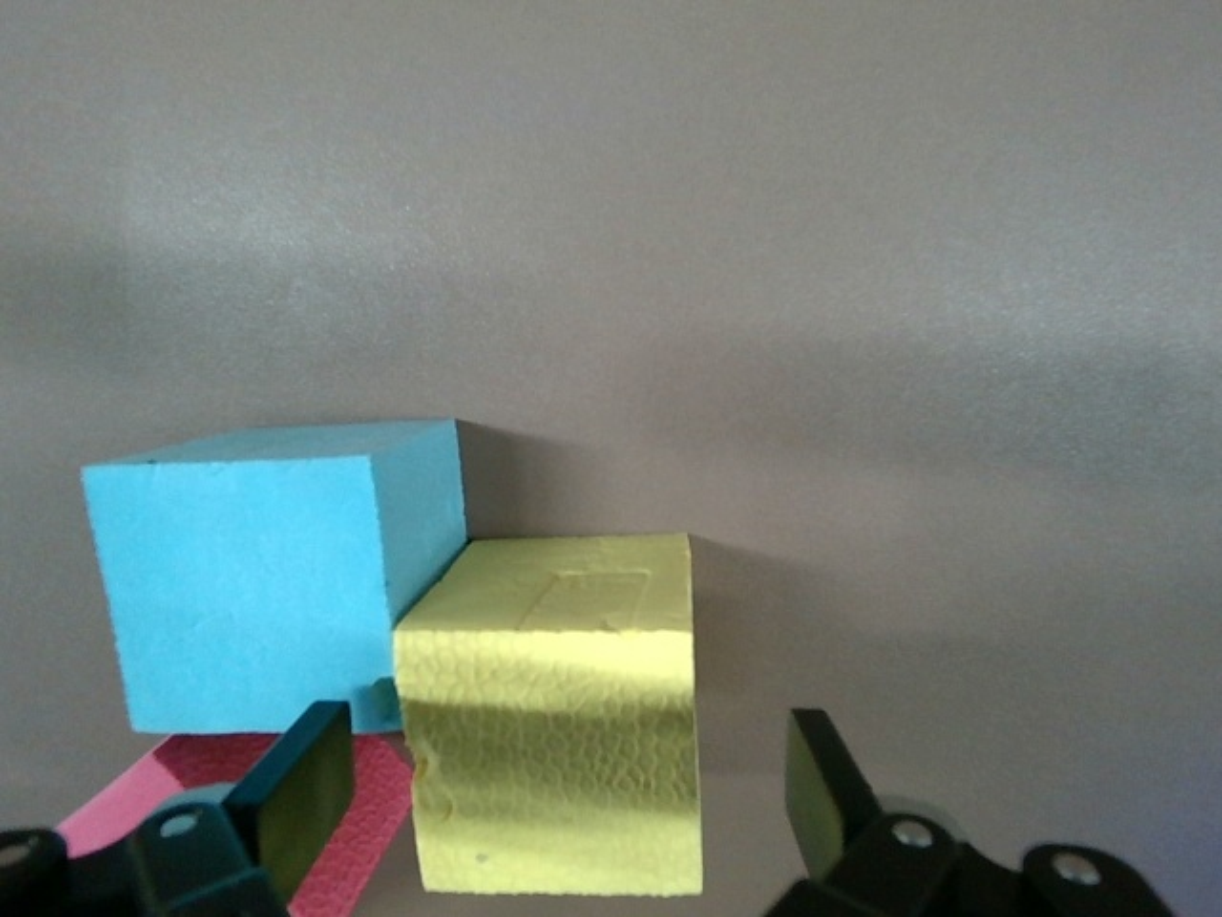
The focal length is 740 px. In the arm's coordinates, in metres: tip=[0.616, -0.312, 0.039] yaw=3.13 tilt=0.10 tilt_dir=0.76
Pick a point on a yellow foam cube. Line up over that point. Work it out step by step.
Yellow foam cube: pixel (556, 717)
Where the gripper would land: (570, 746)
Offset right in the image ≈ 0.001 m
Offset up in the image ≈ 0.017 m
Image right, in the arm's axes = (cos(yaw), sin(yaw)) = (cos(3.13), sin(3.13)) = (-1.000, 0.012)
Image up, in the arm's axes = (-sin(yaw), cos(yaw)) = (-0.012, -1.000)
Move = offset right × image right + offset up × image up = 0.001 × (-1.000, 0.012) + 0.017 × (-0.012, -1.000) = (-0.001, -0.017) m
New position = tip + move = (0.616, -0.312) + (-0.001, -0.017) = (0.615, -0.329) m
Distance to move = √((-0.001)² + (-0.017)²) = 0.017 m
Lined up to begin with (within 0.02 m)? 0.017 < 0.02, so yes
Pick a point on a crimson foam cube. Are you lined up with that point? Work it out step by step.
Crimson foam cube: pixel (365, 826)
Where the gripper would land: (570, 746)
Offset right in the image ≈ -0.058 m
Offset up in the image ≈ -0.036 m
Image right, in the arm's axes = (cos(yaw), sin(yaw)) = (cos(3.13), sin(3.13)) = (-1.000, 0.012)
Image up, in the arm's axes = (-sin(yaw), cos(yaw)) = (-0.012, -1.000)
Move = offset right × image right + offset up × image up = -0.058 × (-1.000, 0.012) + (-0.036) × (-0.012, -1.000) = (0.058, 0.035) m
New position = tip + move = (0.616, -0.312) + (0.058, 0.035) = (0.674, -0.277) m
Distance to move = √(0.058² + 0.035²) = 0.068 m
Lined up (within 0.02 m)? 0.068 ≥ 0.02, so no
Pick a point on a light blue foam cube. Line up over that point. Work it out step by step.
Light blue foam cube: pixel (270, 562)
Where the gripper would land: (570, 746)
Offset right in the image ≈ -0.058 m
Offset up in the image ≈ 0.046 m
Image right, in the arm's axes = (cos(yaw), sin(yaw)) = (cos(3.13), sin(3.13)) = (-1.000, 0.012)
Image up, in the arm's axes = (-sin(yaw), cos(yaw)) = (-0.012, -1.000)
Move = offset right × image right + offset up × image up = -0.058 × (-1.000, 0.012) + 0.046 × (-0.012, -1.000) = (0.057, -0.047) m
New position = tip + move = (0.616, -0.312) + (0.057, -0.047) = (0.673, -0.359) m
Distance to move = √(0.057² + (-0.047)²) = 0.074 m
Lined up to begin with (within 0.02 m)? 0.074 ≥ 0.02, so no
